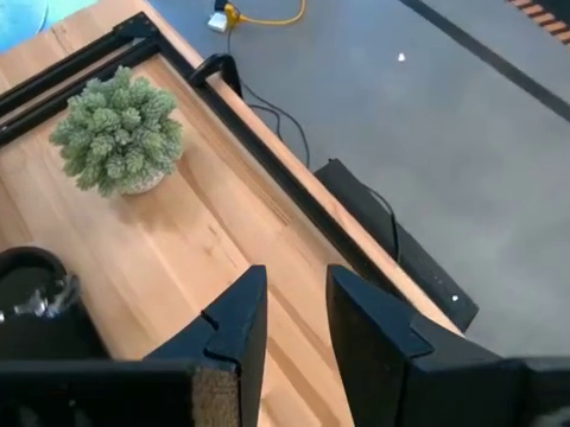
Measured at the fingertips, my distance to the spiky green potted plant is 0.377 metres.
